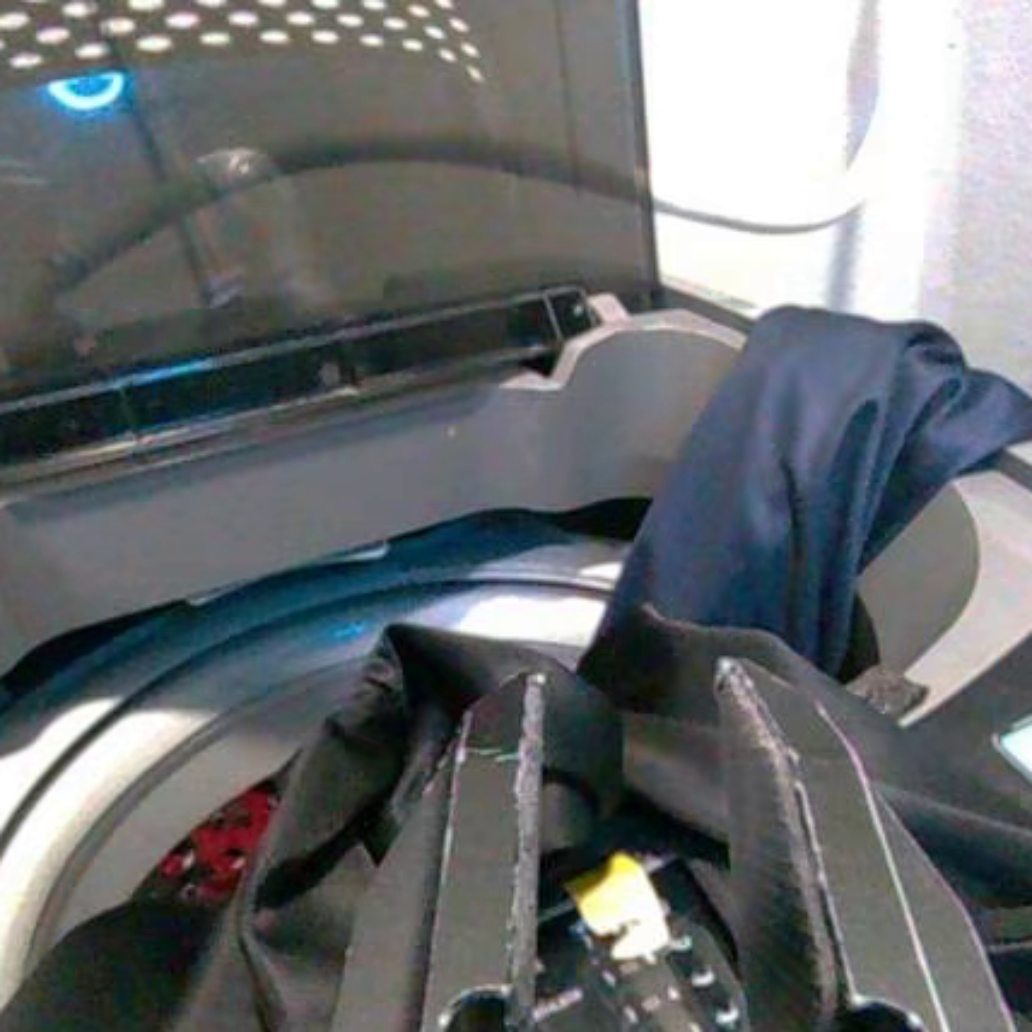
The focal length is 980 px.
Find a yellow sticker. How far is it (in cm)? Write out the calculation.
Location: (606, 893)
Opposite edges: (598, 870), (654, 954)
Size in the image = √((654 - 598)² + (954 - 870)²) = 101 px
Real size ≈ 2.1 cm
Depth = focal length × real size / size in the image = 980 × 2.1 / 101 = 20.4 cm
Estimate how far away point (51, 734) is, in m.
0.449
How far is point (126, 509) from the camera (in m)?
0.425
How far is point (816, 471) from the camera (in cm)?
35.7
